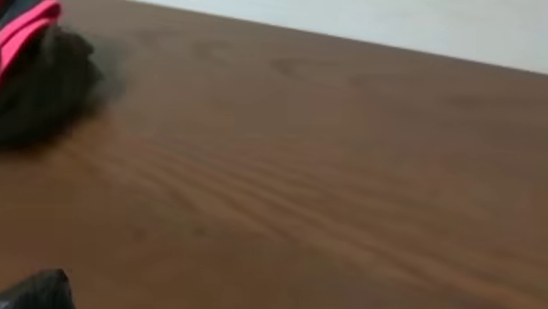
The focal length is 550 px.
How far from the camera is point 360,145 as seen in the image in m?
0.46

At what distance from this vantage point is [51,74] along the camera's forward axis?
49.4 cm

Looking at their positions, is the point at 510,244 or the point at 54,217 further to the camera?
the point at 54,217

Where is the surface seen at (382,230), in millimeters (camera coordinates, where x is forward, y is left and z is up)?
(370, -75, -52)

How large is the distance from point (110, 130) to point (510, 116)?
363 millimetres

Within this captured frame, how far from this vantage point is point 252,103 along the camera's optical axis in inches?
20.82

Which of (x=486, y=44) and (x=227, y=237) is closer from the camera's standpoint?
(x=227, y=237)

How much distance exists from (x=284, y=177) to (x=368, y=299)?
0.13 m

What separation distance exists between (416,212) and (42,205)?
0.27m

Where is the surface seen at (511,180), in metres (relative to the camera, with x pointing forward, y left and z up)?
(0.407, -0.185, -0.020)

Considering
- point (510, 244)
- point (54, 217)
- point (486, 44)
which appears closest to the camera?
point (510, 244)

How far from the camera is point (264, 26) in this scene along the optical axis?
699 millimetres

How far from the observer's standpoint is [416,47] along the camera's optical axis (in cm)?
60.9

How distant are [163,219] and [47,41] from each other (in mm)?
208

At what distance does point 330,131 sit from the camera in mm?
478

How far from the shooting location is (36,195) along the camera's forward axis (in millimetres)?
422

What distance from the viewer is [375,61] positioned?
59.8cm

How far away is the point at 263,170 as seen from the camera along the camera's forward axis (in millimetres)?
436

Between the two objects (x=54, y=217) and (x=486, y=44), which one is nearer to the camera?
(x=54, y=217)

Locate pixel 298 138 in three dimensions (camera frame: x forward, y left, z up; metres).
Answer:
(0.473, -0.023, 0.014)

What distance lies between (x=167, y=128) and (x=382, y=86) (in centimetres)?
21.5

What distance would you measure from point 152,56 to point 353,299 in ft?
1.34

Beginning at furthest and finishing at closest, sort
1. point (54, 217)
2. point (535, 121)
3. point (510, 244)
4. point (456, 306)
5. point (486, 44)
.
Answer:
point (486, 44) → point (535, 121) → point (54, 217) → point (510, 244) → point (456, 306)
